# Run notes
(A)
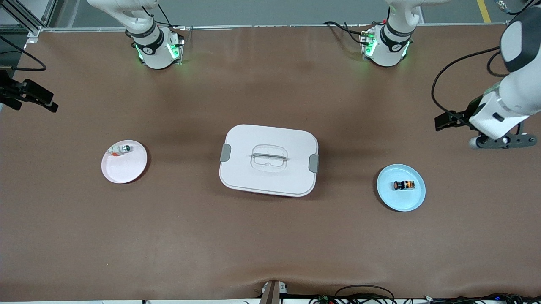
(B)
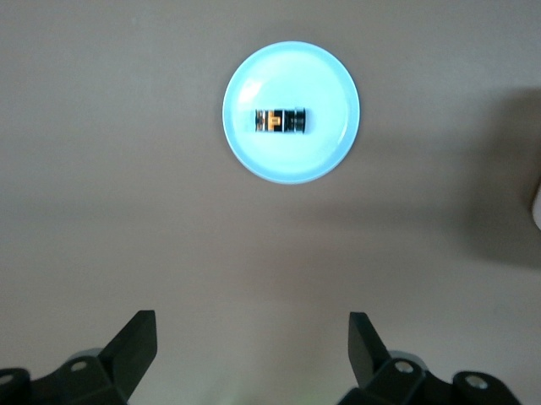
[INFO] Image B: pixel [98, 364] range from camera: 10.5 centimetres
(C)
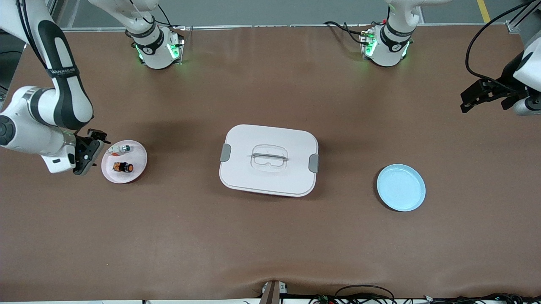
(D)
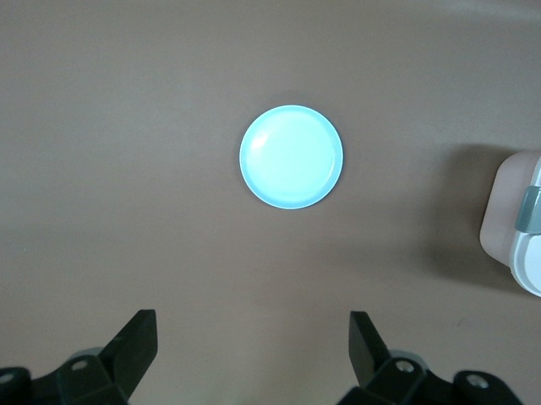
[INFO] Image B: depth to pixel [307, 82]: 44.1 centimetres
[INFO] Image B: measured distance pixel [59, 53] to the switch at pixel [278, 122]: 32.4 centimetres
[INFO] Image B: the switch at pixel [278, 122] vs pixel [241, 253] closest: the switch at pixel [278, 122]
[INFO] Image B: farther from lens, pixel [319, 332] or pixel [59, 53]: pixel [319, 332]
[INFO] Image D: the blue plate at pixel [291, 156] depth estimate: 60.1 centimetres
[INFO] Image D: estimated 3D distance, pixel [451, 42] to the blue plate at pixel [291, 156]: 34.0 centimetres
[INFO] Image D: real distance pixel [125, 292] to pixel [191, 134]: 35.0 centimetres
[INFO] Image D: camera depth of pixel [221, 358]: 67.1 centimetres
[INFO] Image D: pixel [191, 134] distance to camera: 61.5 centimetres
